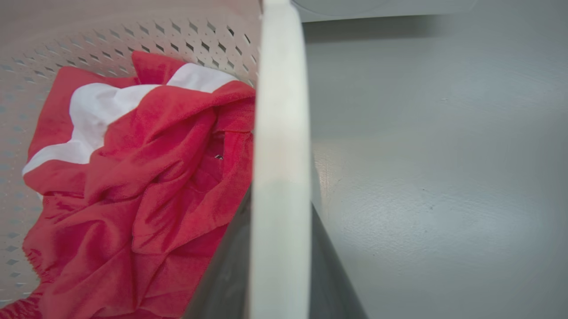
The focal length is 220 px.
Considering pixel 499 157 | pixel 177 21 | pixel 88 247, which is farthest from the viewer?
pixel 499 157

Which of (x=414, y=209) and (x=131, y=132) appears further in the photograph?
(x=414, y=209)

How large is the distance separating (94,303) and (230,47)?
0.534 feet

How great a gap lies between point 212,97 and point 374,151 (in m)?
0.127

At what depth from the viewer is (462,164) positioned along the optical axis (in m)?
0.158

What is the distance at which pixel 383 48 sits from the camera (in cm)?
18.8

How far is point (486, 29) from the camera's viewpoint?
0.170m

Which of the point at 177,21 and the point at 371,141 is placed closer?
the point at 177,21

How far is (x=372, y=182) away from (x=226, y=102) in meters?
0.122

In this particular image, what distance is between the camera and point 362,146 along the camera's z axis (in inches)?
6.99

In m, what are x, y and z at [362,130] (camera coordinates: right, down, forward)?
(0.065, -0.039, 0.180)

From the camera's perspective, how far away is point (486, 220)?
148mm

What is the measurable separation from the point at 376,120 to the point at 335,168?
2.06 inches

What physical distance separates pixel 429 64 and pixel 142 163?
0.221m

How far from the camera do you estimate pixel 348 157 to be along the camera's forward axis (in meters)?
0.178

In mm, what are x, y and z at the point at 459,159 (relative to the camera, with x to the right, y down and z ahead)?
(130, -13, 159)

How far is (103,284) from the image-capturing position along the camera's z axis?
10.6 cm

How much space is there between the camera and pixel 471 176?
0.155 meters

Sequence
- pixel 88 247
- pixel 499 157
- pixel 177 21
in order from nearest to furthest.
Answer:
pixel 88 247, pixel 177 21, pixel 499 157

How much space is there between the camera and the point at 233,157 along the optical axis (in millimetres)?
134

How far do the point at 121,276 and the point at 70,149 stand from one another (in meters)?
0.111

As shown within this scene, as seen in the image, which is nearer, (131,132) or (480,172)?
(131,132)

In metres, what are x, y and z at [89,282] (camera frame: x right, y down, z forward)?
(-0.096, 0.052, 0.104)
